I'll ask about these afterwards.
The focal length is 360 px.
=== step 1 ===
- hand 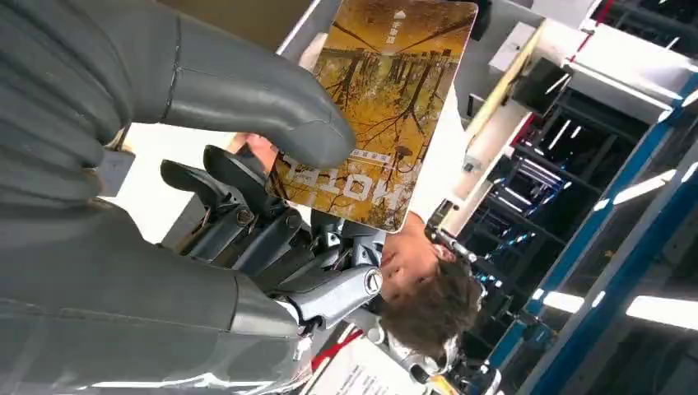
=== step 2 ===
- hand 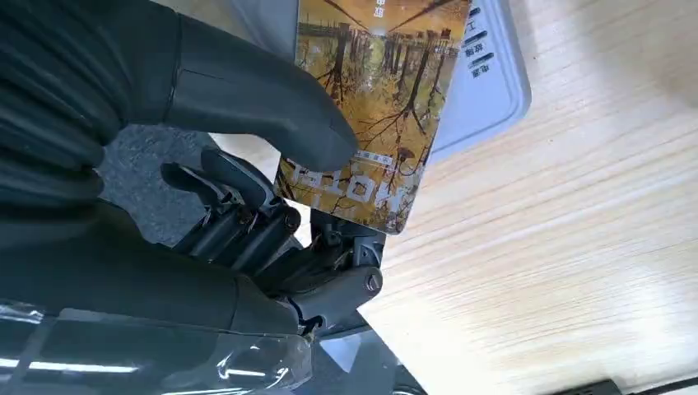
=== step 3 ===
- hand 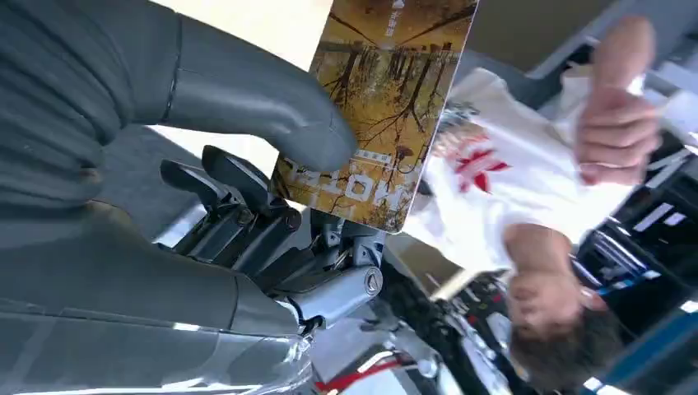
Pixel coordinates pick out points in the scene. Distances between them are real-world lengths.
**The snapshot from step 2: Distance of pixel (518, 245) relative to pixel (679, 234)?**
The estimated distance from pixel (518, 245) to pixel (679, 234) is 0.3 feet.

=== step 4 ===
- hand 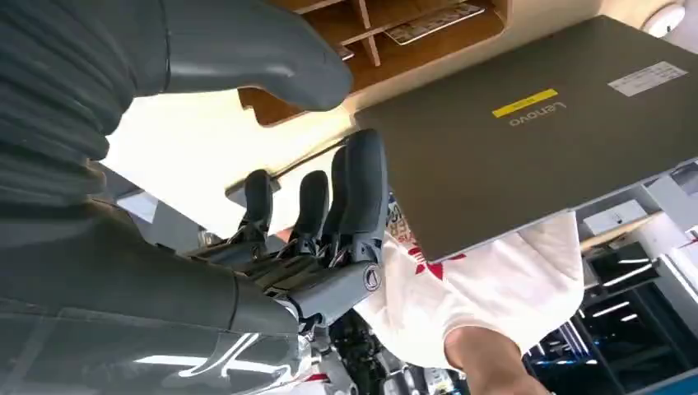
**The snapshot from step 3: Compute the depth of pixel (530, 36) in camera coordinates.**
The distance from the camera to pixel (530, 36) is 1.0 feet.

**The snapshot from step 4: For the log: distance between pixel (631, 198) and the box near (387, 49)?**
Going straight from pixel (631, 198) to the box near (387, 49) covers 8.7 feet.

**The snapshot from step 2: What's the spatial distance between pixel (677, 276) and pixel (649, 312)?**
As the crow flies, pixel (677, 276) to pixel (649, 312) is 0.1 feet.

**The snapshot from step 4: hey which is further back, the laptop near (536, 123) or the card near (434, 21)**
Of the laptop near (536, 123) and the card near (434, 21), the one with the larger depth is the laptop.

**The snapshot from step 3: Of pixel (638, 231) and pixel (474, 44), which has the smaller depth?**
Of pixel (638, 231) and pixel (474, 44), the camera is closer to pixel (474, 44).

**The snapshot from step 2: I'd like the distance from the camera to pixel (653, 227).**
The distance from the camera to pixel (653, 227) is 0.7 feet.

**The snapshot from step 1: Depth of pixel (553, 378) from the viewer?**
Looking through the camera, pixel (553, 378) is about 9.5 feet away.

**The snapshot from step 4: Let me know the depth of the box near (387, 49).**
The distance between the lens and the box near (387, 49) is 0.9 feet.

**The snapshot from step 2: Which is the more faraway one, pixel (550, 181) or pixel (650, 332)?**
Depth comparison of pixel (550, 181) and pixel (650, 332): the farther is pixel (650, 332).

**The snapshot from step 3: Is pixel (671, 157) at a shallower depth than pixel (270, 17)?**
no

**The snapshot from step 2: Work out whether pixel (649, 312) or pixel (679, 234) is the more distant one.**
Comparing pixel (679, 234) and pixel (649, 312), the more distant object is pixel (649, 312).

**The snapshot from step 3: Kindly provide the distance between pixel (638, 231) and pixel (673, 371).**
In the real scene, pixel (638, 231) and pixel (673, 371) are separated by 6.9 feet, point to point.

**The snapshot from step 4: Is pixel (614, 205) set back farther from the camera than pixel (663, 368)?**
no

